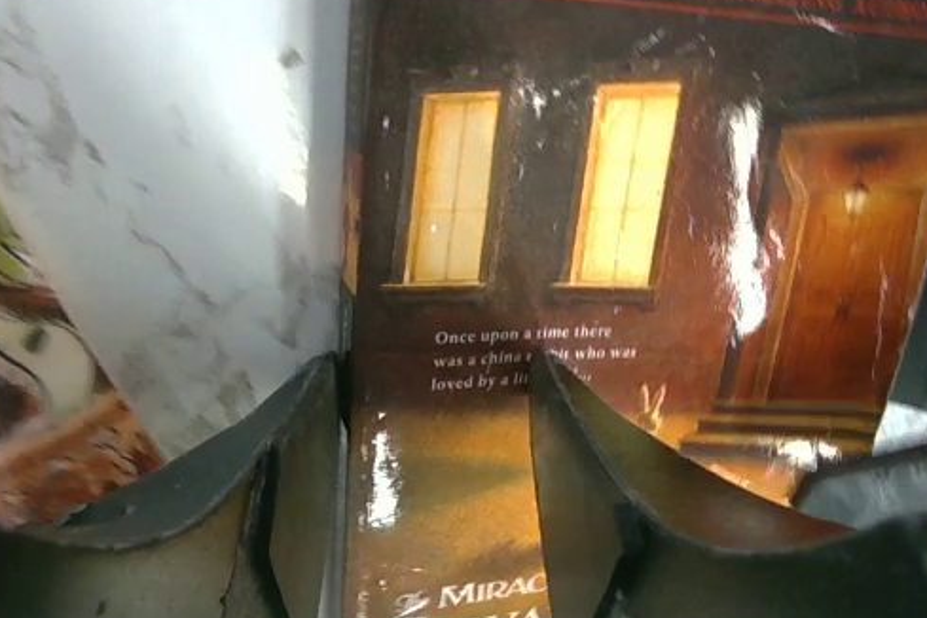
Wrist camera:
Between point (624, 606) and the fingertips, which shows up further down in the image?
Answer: Point (624, 606).
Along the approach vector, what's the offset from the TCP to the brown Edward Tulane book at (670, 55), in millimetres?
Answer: 36
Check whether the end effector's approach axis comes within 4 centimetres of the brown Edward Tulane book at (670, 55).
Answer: No.
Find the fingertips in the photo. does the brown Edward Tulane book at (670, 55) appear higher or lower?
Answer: Higher.
